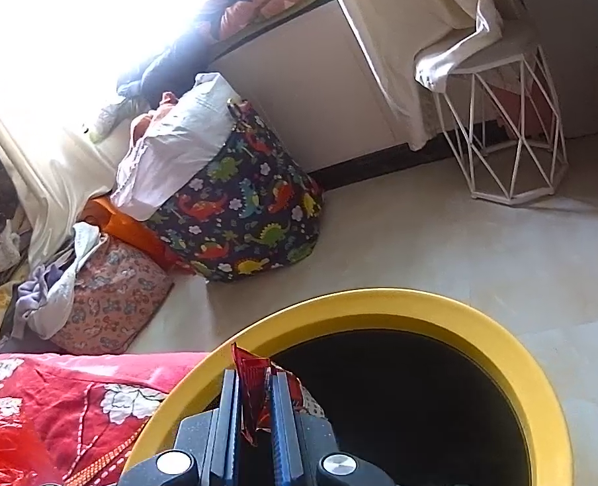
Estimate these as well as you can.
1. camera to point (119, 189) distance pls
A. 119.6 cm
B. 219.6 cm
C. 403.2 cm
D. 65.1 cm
A. 119.6 cm
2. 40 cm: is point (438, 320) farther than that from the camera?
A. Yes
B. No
B. No
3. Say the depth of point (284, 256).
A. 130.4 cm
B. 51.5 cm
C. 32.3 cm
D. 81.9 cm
A. 130.4 cm
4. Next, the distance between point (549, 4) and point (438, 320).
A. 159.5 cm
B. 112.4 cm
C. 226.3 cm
B. 112.4 cm
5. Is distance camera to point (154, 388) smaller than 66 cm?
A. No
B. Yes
B. Yes
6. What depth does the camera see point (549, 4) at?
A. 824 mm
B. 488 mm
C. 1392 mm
A. 824 mm
